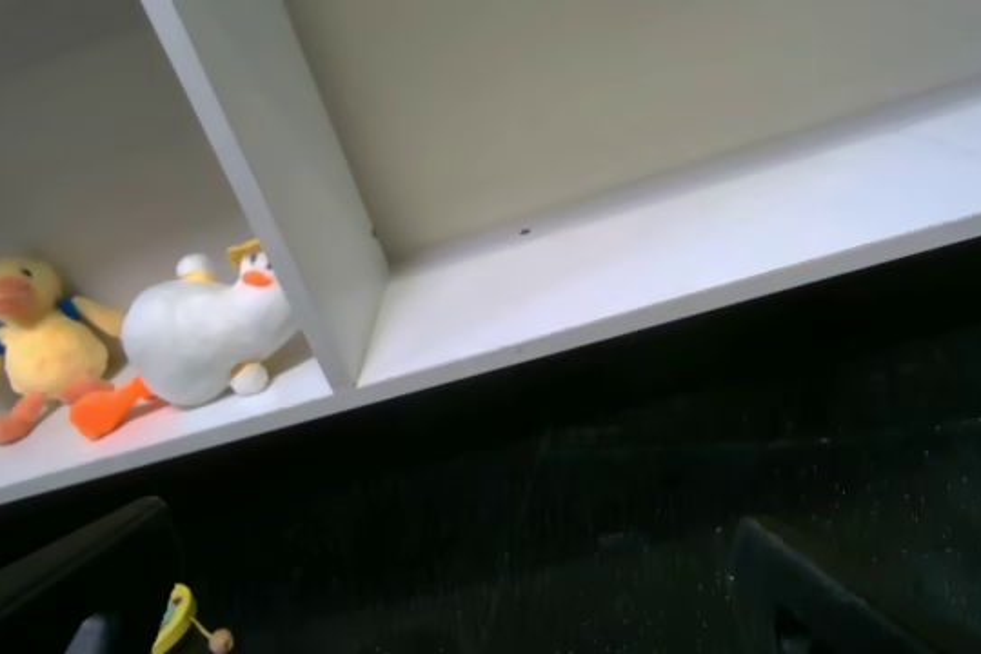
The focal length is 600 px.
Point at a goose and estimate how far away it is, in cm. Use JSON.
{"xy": [200, 336], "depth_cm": 32.2}
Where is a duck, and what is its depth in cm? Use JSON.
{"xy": [37, 336], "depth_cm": 41.2}
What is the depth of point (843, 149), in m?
0.364
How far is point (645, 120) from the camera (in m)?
0.414
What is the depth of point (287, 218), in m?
0.282
